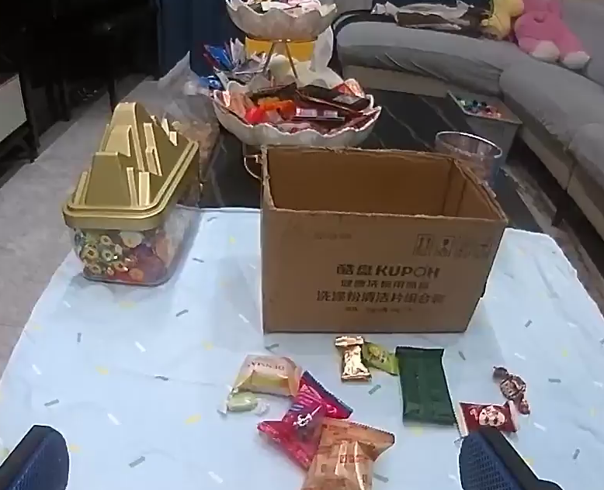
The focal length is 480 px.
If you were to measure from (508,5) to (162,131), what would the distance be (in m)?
2.560

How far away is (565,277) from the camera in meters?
0.619

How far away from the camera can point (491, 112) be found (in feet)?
6.216

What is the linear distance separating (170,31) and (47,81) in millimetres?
984

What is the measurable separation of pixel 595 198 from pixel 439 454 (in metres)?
1.239

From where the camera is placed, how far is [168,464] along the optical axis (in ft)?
1.179

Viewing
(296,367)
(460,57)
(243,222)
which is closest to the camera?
(296,367)

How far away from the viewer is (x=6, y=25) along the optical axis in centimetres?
146.1

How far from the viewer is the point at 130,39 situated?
217.6 centimetres

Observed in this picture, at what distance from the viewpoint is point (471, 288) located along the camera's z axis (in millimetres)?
474

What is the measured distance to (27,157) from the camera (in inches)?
67.82

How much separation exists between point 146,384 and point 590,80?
8.208 feet

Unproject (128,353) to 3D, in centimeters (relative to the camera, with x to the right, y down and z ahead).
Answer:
(-17.6, 10.9, 45.5)

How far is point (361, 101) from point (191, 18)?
218.8 centimetres

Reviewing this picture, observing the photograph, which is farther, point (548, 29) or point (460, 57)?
point (548, 29)

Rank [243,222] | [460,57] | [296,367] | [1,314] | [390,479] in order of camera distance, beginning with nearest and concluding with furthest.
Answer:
1. [390,479]
2. [296,367]
3. [243,222]
4. [1,314]
5. [460,57]

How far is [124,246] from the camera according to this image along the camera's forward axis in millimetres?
516

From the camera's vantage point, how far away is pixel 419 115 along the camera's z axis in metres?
1.130

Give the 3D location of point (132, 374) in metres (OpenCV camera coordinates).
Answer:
(-0.166, 0.125, 0.435)

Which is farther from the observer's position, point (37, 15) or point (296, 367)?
point (37, 15)

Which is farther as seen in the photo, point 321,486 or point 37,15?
point 37,15

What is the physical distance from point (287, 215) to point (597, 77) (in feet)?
7.670

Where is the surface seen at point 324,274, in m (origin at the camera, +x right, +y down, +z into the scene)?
(0.021, 0.028, 0.452)
